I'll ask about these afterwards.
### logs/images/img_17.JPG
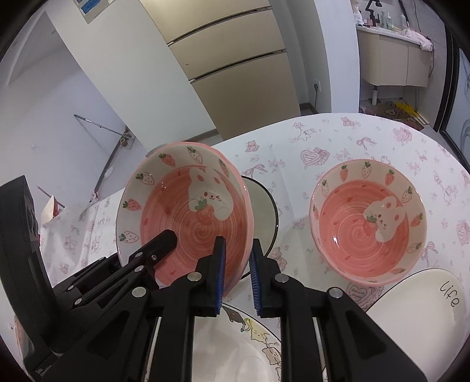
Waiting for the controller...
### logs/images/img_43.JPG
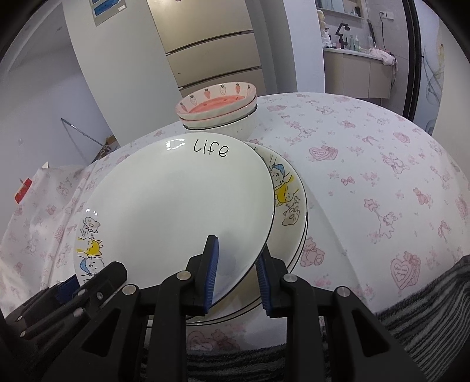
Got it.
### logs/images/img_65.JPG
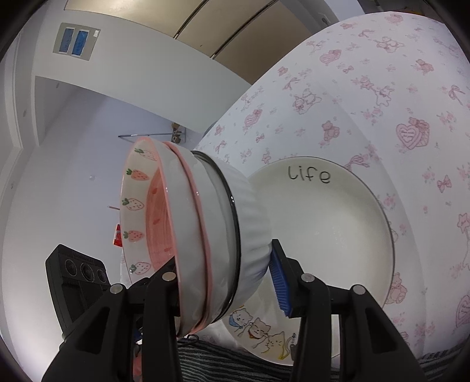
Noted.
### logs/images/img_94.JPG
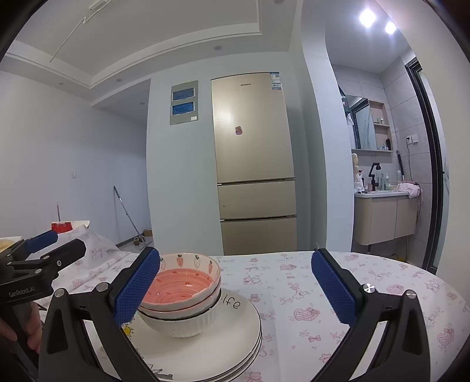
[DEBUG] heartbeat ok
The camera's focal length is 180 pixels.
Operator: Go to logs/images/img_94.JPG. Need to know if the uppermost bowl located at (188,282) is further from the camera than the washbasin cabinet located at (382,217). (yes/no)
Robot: no
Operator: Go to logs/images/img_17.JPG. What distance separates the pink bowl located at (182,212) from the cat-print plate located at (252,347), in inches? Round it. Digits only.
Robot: 6
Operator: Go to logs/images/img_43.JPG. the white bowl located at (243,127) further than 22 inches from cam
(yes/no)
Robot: no
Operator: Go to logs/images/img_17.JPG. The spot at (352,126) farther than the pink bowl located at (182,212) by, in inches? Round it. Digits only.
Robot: 3
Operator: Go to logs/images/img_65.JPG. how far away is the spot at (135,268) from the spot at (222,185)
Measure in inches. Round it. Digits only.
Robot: 5
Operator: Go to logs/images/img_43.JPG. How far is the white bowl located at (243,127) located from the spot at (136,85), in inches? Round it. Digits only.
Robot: 63
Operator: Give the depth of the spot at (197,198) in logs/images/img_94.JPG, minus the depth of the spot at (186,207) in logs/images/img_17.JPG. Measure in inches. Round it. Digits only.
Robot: 64
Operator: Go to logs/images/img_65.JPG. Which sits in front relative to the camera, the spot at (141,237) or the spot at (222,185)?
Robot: spot at (222,185)
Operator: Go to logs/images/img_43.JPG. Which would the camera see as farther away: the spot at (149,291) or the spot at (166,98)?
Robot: spot at (166,98)
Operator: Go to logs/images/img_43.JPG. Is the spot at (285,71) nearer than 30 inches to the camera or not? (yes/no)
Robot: no
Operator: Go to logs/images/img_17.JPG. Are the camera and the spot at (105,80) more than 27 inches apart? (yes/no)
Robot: yes
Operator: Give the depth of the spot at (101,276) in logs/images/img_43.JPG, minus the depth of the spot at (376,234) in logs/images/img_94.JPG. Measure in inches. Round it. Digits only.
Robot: -41
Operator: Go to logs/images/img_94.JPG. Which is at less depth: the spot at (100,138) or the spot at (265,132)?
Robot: spot at (265,132)
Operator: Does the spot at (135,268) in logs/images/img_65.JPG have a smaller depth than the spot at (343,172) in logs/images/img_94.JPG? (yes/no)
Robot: yes
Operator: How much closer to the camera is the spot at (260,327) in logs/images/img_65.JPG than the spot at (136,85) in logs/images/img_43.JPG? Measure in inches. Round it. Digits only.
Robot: 41
